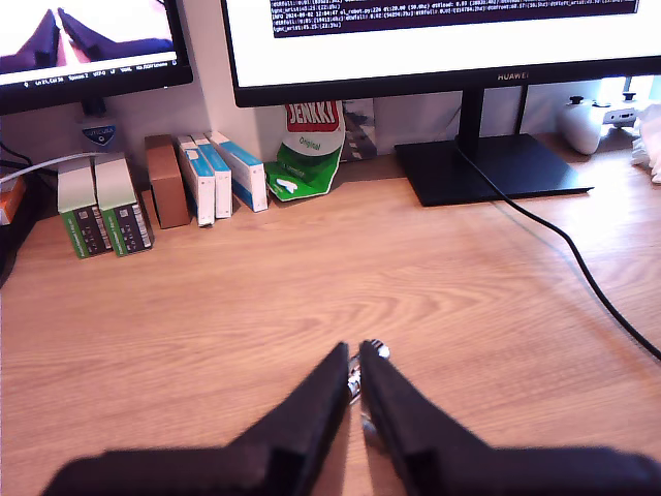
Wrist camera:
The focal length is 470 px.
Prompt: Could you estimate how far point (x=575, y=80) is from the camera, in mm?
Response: Looks like 479 millimetres.

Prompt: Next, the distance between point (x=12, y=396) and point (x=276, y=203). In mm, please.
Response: About 305 millimetres apart.

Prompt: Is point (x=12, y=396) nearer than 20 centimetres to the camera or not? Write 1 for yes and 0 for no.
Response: 0

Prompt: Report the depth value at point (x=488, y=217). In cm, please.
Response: The camera is 46.9 centimetres from point (x=488, y=217).

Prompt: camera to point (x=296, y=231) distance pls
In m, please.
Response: It's 0.465 metres away.

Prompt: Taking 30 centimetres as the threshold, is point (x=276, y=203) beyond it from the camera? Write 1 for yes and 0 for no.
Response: 1

